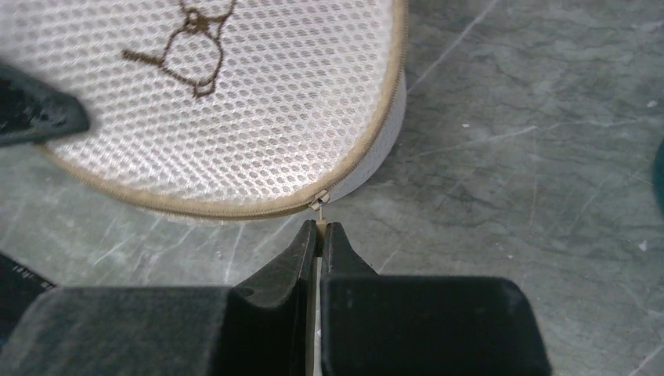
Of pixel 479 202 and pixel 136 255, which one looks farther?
pixel 136 255

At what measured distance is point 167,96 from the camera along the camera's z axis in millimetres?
139

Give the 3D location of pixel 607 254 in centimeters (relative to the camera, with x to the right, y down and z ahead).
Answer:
(17.4, 4.4, 21.7)

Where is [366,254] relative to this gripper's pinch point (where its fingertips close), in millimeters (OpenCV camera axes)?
(27, 31, 99)

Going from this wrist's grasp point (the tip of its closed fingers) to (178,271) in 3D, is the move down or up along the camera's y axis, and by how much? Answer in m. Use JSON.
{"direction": "down", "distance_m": 0.051}

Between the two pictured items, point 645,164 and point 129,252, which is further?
point 129,252

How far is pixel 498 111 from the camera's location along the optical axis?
24.1 centimetres

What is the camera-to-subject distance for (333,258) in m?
0.097

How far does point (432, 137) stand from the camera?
249mm

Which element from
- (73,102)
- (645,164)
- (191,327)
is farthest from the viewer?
(645,164)

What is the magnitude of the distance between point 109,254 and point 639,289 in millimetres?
398

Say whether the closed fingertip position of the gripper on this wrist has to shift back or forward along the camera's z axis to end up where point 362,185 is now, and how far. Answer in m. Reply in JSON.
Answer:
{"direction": "forward", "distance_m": 0.106}

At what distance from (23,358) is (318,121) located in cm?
12.3

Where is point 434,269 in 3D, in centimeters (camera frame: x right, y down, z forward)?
(6.7, 5.8, 23.8)

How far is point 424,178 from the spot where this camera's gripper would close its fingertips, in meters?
0.121

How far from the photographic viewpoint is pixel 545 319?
22.0 centimetres

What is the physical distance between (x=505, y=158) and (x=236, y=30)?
19.2cm

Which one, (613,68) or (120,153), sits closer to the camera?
(120,153)

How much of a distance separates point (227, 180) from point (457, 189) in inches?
6.45

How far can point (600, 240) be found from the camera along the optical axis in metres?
0.219

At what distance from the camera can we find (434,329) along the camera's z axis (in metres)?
0.031

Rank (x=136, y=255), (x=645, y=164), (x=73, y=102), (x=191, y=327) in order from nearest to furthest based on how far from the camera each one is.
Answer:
1. (x=191, y=327)
2. (x=73, y=102)
3. (x=645, y=164)
4. (x=136, y=255)

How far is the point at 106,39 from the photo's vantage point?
0.133 meters

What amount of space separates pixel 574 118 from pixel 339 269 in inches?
8.86

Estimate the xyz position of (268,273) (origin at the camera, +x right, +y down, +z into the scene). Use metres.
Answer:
(-0.018, 0.022, 0.087)

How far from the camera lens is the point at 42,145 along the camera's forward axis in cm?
13.7

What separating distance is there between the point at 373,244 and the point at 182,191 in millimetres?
145
